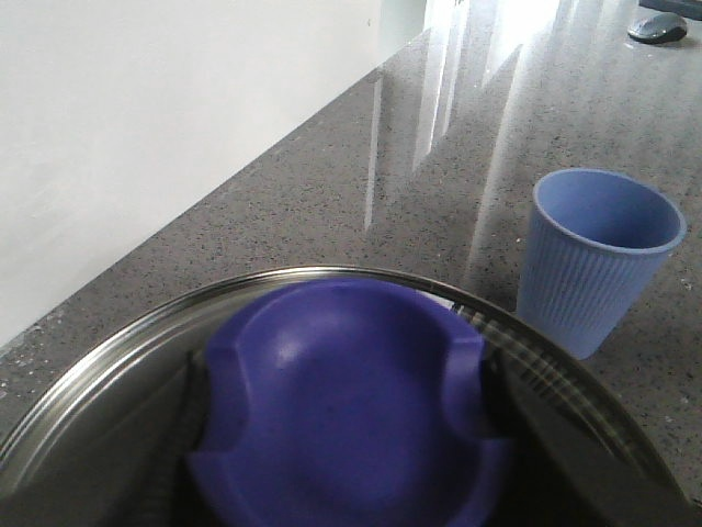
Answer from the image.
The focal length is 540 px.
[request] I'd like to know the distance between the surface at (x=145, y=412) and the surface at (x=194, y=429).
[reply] Roughly 1.4 cm
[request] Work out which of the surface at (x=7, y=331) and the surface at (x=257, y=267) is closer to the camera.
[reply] The surface at (x=7, y=331)
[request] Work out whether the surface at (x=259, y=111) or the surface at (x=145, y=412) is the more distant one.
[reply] The surface at (x=259, y=111)
